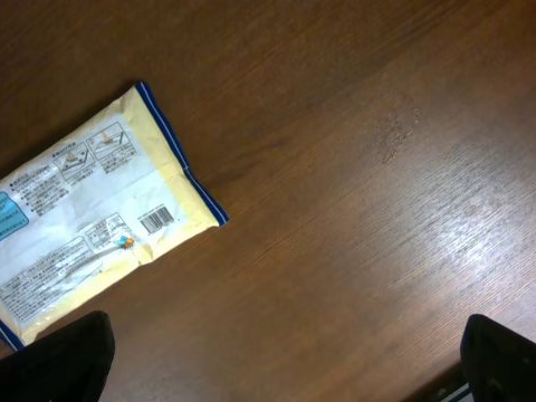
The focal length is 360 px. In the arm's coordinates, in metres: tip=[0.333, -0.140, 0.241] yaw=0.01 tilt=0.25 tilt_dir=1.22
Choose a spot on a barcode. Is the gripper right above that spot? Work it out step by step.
Barcode: at (153, 221)
Going straight down, the gripper lands at: (263, 186)
Offset right in the image ~ -0.095 m
Offset up in the image ~ -0.026 m
Image right, in the arm's axes = (cos(yaw), sin(yaw)) = (cos(0.01), sin(0.01)) = (1.000, 0.010)
Image up, in the arm's axes = (-sin(yaw), cos(yaw)) = (-0.010, 1.000)
Move = offset right * image right + offset up * image up = -0.095 * (1.000, 0.010) + (-0.026) * (-0.010, 1.000) = (-0.095, -0.027) m
New position = tip + move = (0.333, -0.140) + (-0.095, -0.027) = (0.238, -0.167) m
Distance to move = sqrt((-0.095)**2 + (-0.027)**2) = 0.099 m
Lined up (within 0.02 m)? 0.099 >= 0.02, so no
